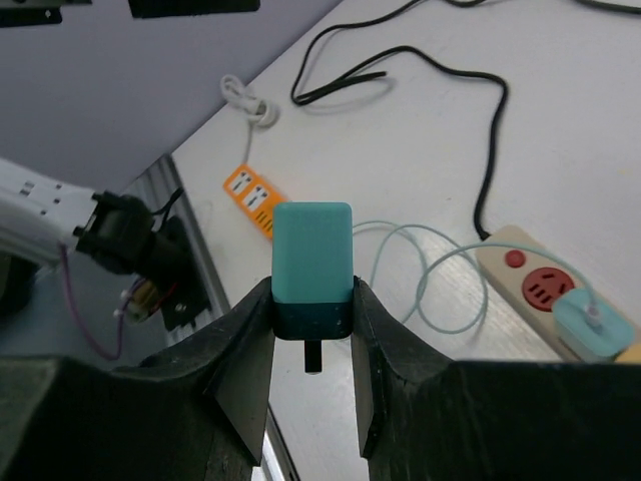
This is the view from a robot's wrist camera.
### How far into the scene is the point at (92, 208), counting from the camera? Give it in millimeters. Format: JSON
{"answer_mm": 457}

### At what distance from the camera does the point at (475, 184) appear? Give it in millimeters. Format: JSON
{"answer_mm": 414}

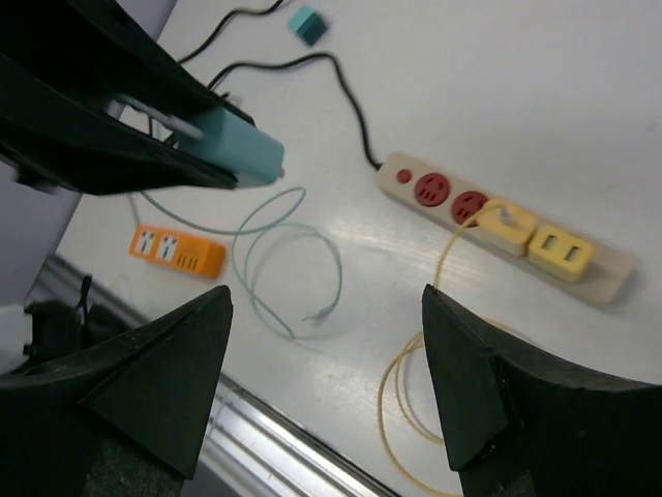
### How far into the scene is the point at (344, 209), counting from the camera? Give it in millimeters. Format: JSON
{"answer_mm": 487}

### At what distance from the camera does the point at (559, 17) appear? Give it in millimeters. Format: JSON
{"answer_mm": 428}

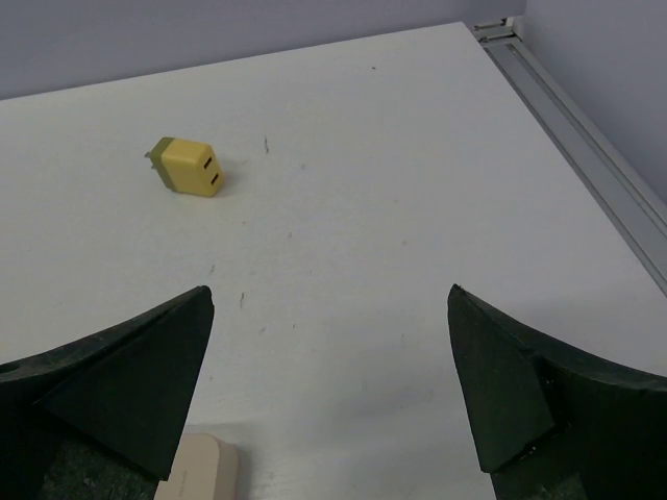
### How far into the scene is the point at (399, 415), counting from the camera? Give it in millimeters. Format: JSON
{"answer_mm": 226}

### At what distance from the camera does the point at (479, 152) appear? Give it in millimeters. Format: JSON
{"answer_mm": 346}

